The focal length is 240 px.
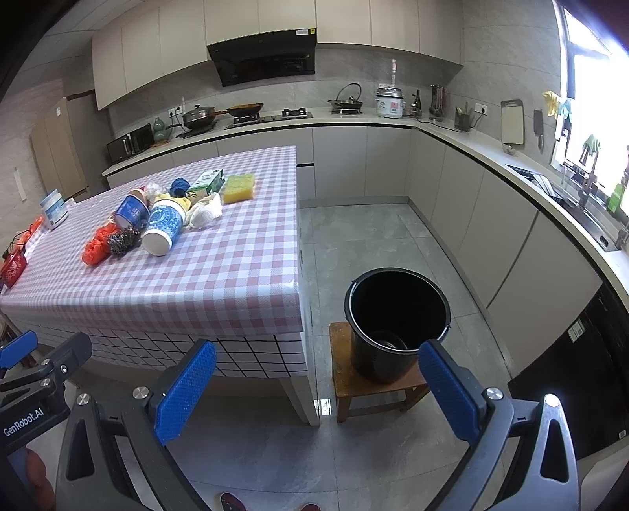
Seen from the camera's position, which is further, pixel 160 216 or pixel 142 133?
pixel 142 133

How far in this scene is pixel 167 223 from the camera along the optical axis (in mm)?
333

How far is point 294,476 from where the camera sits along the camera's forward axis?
708mm

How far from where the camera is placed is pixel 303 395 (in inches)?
21.64

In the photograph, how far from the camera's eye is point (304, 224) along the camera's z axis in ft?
6.421

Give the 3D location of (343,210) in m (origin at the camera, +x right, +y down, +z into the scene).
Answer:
(0.237, -0.538, 2.106)

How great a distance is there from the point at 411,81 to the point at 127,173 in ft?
9.566

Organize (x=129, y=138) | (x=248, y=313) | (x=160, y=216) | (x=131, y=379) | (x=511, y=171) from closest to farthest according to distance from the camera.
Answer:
(x=248, y=313) → (x=160, y=216) → (x=511, y=171) → (x=131, y=379) → (x=129, y=138)

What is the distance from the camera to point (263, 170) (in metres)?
0.589

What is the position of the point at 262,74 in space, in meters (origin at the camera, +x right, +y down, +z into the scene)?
(-0.492, -1.801, 1.631)

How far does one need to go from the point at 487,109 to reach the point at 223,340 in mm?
2298

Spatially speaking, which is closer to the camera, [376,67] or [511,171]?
[511,171]

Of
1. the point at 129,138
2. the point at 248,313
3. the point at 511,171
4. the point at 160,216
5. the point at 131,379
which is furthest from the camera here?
the point at 129,138

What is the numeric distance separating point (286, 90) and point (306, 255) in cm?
162.4

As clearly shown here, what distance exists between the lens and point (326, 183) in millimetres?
1994

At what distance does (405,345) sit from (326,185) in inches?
65.79

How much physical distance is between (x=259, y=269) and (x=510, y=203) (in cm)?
117.8

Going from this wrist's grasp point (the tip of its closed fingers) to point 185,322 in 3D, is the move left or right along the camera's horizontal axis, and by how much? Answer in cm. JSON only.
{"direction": "left", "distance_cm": 17.8}

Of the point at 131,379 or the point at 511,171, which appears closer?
the point at 511,171

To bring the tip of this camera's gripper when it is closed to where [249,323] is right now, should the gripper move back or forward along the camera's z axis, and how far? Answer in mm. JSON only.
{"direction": "forward", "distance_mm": 159}

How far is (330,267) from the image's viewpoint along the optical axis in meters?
1.581

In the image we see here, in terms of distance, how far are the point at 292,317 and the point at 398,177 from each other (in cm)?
205.3

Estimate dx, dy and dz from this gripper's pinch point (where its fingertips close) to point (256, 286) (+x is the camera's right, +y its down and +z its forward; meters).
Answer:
(-0.072, -0.018, 0.154)

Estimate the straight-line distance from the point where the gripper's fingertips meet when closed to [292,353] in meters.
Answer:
0.260

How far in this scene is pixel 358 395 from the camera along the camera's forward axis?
58.9 cm

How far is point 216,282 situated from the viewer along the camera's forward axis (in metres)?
0.291

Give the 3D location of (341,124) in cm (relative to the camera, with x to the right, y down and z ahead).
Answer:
(19.2, -114.6, 163.6)
